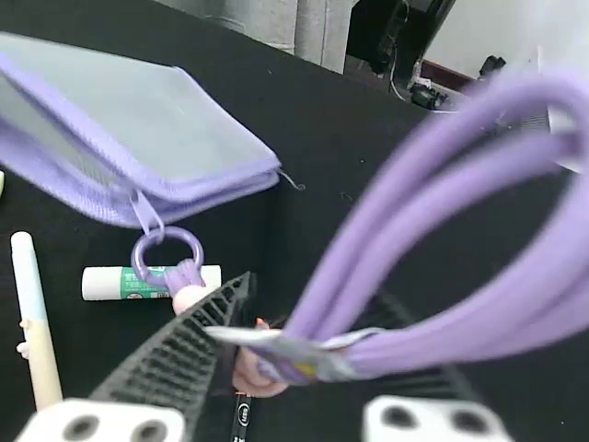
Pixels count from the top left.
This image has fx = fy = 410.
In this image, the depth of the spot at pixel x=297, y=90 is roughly 38.1 cm.
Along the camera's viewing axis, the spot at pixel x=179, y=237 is 27.6 cm out.
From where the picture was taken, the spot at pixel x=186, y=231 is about 27.5 cm away.
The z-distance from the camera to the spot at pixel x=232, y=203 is 30.6 cm.
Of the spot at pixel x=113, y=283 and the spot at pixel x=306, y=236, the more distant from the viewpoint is the spot at pixel x=306, y=236.
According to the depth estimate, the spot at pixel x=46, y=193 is 28.0 cm from the camera.
